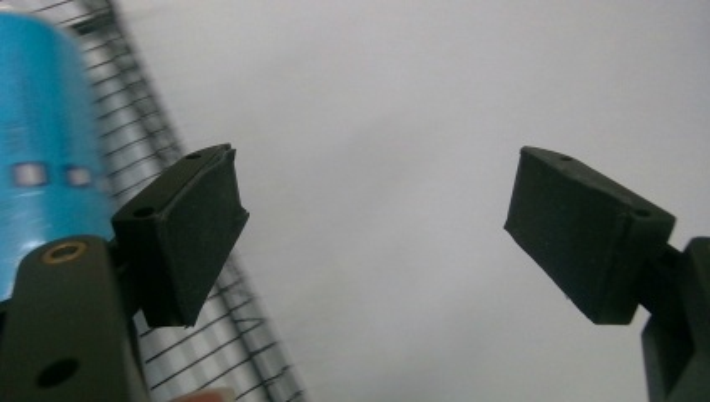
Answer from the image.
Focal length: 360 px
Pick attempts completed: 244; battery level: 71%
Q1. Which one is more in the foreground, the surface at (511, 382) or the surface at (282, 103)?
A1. The surface at (511, 382)

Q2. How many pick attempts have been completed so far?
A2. 244 pick attempts

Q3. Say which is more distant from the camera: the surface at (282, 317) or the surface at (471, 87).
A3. The surface at (471, 87)

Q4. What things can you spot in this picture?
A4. I can see two dark gripper fingers, a blue rounded object, a dark wire mesh and a pale surface.

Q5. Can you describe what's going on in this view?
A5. Two dark gripper fingers are spread open over a plain, pale surface. On the left, a shiny blue rounded object sits by a dark wire mesh, and the background is a little blurry.

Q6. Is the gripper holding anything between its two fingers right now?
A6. No, there is nothing held between the two fingers.

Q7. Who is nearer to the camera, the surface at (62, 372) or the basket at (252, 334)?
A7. The surface at (62, 372)

